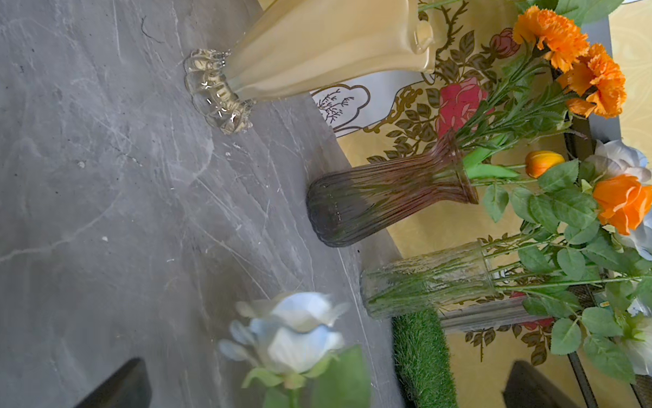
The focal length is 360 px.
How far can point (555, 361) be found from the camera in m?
0.865

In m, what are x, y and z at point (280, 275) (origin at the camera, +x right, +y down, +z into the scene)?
(-0.052, 0.074, 0.420)

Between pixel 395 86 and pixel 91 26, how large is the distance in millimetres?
502

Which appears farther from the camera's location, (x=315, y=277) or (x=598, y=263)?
(x=598, y=263)

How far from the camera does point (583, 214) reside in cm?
43.8

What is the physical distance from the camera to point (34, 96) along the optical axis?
0.755 ft

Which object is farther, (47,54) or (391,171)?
(391,171)

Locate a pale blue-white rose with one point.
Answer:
(293,337)

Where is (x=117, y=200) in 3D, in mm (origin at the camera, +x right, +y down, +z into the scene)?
(-153, -4, 265)

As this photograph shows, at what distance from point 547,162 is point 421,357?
37.2 centimetres

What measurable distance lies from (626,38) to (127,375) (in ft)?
2.494

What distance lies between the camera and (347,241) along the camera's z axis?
0.528m

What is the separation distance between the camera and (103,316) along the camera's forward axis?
0.236 metres

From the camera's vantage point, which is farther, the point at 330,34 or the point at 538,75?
the point at 538,75

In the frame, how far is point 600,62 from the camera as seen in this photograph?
0.360 m

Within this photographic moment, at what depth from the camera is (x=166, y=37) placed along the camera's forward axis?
353mm

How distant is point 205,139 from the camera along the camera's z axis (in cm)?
36.5

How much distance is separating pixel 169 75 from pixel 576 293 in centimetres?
62.9
